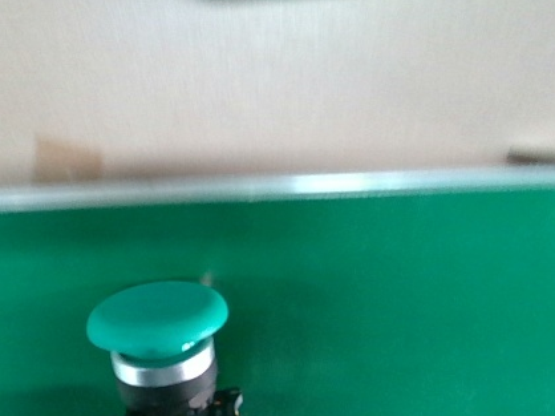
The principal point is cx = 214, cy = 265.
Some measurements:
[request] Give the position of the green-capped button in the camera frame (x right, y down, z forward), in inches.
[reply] (-0.7, 0.6, 5.7)
